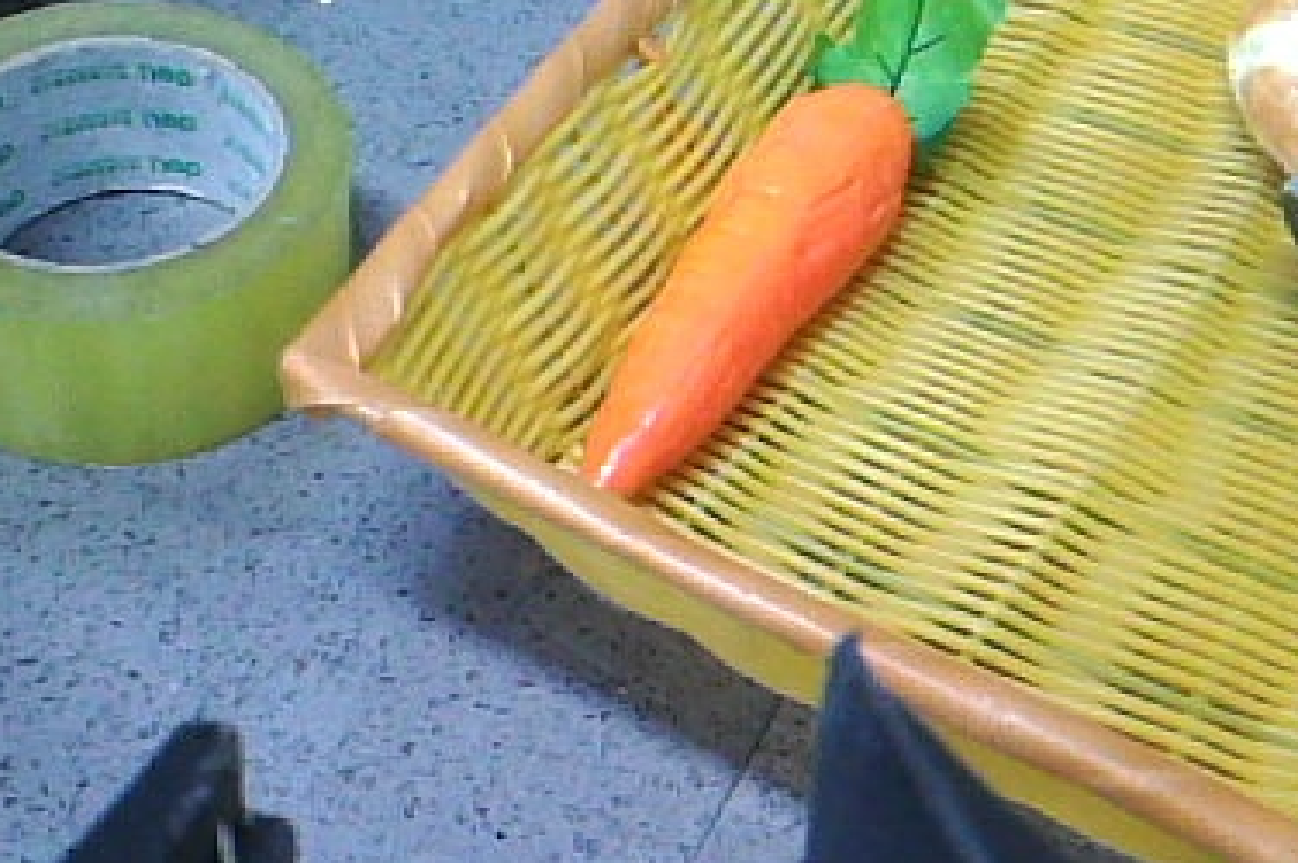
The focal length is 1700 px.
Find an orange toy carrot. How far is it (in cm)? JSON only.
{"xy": [806, 205], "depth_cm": 39.0}
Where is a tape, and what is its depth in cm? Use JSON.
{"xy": [39, 115], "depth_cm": 42.0}
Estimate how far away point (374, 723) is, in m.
0.345
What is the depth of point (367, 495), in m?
0.385
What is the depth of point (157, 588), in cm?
36.5
